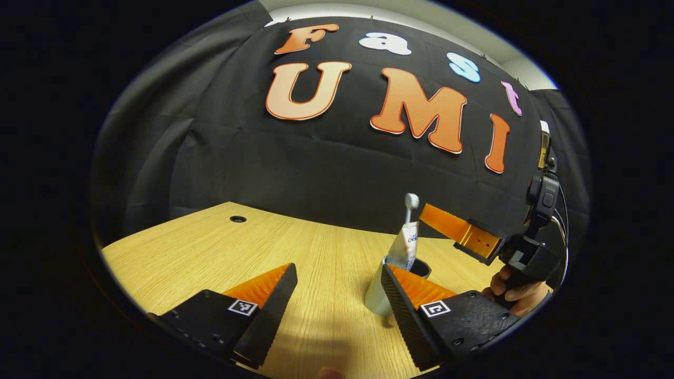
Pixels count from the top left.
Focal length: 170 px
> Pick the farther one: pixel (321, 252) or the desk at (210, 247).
pixel (321, 252)
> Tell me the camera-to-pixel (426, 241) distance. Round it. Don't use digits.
fifty-eight centimetres
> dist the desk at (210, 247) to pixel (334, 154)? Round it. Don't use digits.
forty-eight centimetres
